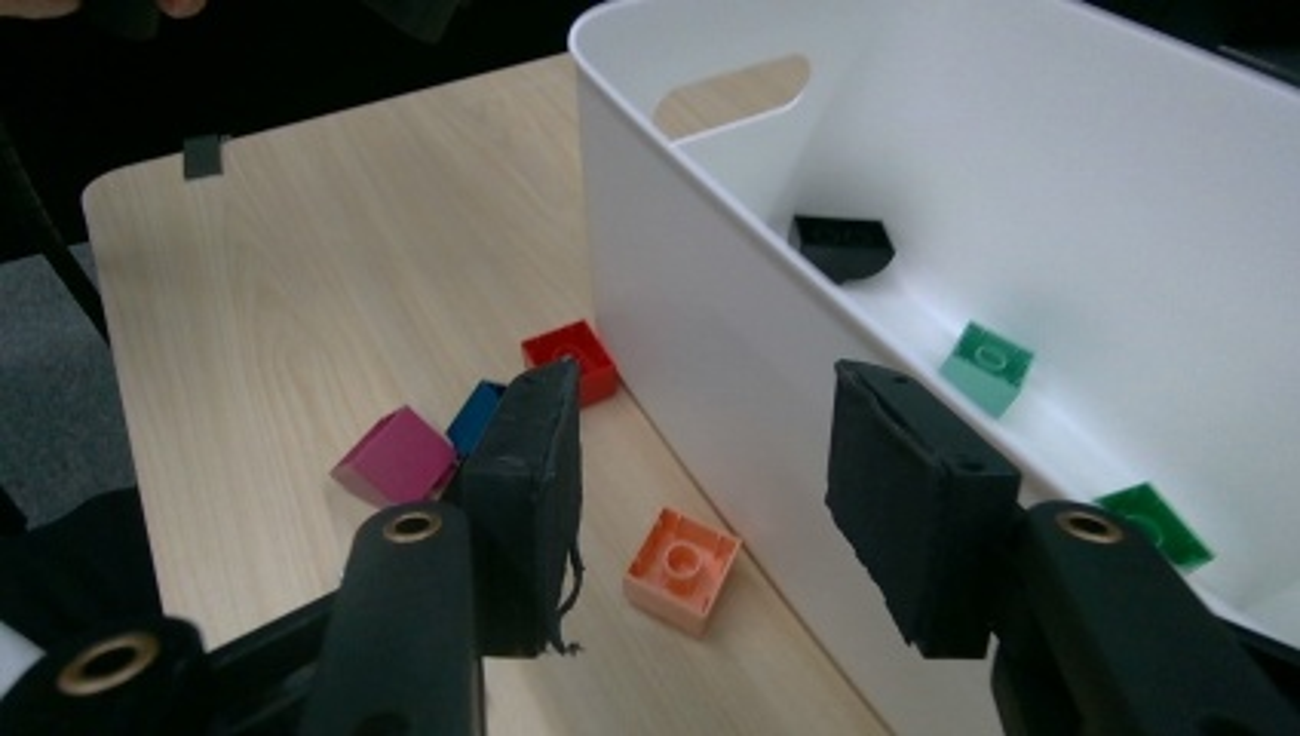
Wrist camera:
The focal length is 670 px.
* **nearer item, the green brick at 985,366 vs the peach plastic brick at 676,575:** the peach plastic brick
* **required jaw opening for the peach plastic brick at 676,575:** 3.2 centimeters
